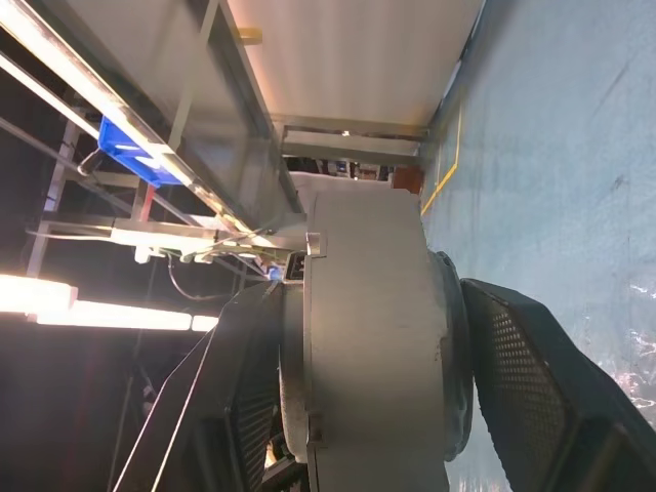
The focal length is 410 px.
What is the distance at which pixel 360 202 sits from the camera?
0.10 meters

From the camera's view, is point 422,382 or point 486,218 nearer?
point 422,382

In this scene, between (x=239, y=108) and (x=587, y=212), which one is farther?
(x=239, y=108)

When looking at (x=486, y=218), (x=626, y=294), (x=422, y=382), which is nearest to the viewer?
(x=422, y=382)

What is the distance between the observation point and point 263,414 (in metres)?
0.07

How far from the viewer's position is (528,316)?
7.2 cm

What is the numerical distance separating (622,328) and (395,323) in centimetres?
18.2

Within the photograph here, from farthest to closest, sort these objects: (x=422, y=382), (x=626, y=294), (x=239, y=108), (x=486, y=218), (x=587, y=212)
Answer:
(x=239, y=108)
(x=486, y=218)
(x=587, y=212)
(x=626, y=294)
(x=422, y=382)

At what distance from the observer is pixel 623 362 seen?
19.6 centimetres

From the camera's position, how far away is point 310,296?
8.3cm

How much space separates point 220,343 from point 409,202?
5.9cm

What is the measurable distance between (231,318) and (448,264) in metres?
0.05

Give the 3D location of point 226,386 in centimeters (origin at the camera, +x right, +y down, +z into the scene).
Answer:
(-1.5, 2.2, 6.3)

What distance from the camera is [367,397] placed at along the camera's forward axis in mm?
77

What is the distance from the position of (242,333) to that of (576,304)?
9.42 inches

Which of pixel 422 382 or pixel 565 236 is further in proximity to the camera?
pixel 565 236

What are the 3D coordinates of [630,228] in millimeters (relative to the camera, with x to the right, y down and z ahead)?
(156, -9, 204)

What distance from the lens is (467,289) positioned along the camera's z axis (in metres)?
0.09

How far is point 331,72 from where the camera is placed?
33.98 inches

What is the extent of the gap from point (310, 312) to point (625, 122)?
0.23 meters

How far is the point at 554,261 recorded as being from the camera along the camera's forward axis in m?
0.28

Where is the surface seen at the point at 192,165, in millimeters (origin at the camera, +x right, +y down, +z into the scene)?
(-222, -138, 684)

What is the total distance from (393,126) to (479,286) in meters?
0.96
